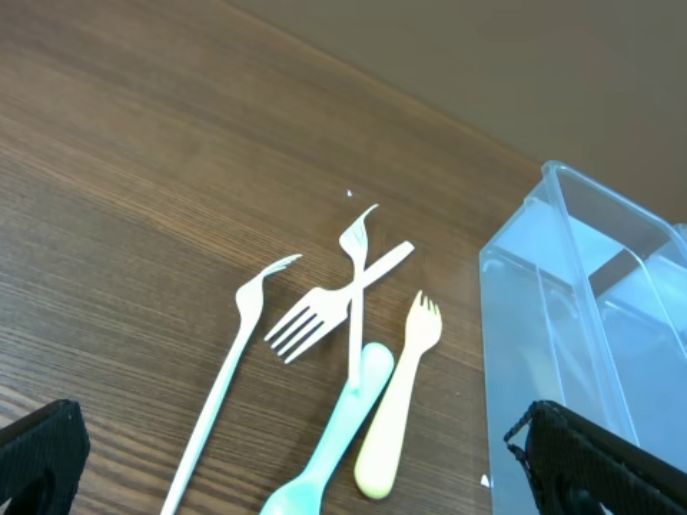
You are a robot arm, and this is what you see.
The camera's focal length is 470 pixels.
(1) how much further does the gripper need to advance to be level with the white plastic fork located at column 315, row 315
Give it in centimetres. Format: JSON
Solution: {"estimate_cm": 16.2}
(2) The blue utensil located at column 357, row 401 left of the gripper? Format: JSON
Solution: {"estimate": false}
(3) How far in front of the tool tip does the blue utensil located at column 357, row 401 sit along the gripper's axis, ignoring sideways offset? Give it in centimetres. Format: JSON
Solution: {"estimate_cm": 12.6}
